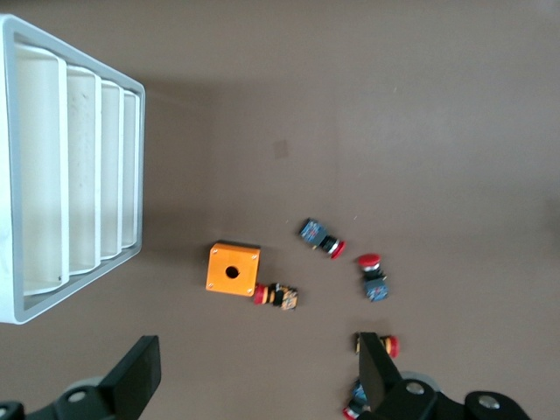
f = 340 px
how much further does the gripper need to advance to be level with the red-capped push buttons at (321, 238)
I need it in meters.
0.415m
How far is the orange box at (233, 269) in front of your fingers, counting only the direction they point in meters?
0.387m
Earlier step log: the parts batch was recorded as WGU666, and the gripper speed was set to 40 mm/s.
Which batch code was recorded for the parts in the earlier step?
The recorded batch code was WGU666.
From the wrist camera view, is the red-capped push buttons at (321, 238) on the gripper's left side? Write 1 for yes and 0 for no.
0
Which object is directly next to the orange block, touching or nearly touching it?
A small red-ended component
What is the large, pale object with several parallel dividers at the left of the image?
It is a pale plastic tray or bin divided into several compartments.
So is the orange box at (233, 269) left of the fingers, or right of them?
left
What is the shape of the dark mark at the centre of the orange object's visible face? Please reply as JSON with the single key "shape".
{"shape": "circle"}
